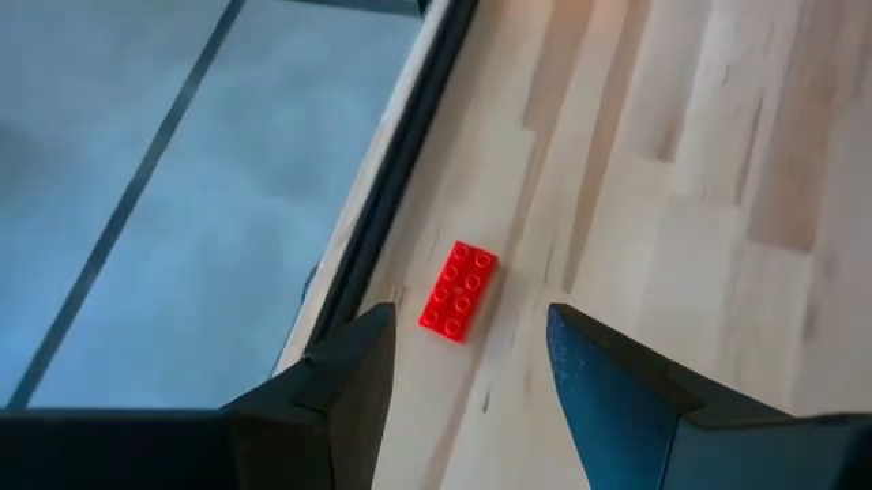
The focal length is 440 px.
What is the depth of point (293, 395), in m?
0.063
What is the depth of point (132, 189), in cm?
154.3
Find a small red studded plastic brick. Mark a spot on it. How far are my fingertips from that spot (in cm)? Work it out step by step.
Where the fingertips would meet: at (479, 326), depth: about 11.0 cm
Small red studded plastic brick: at (470, 264), depth: about 29.6 cm
Ahead = object depth - fingertip depth = 29.6 - 11.0 = 18.6 cm
Right of the fingertips: about 1.1 cm
Down from the fingertips: about -0.9 cm
Distance = sqrt(ahead^2 + right^2 + down^2) = sqrt(18.6^2 + 1.1^2 + (-0.9)^2) = 18.7 cm
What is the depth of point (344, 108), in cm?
145.4
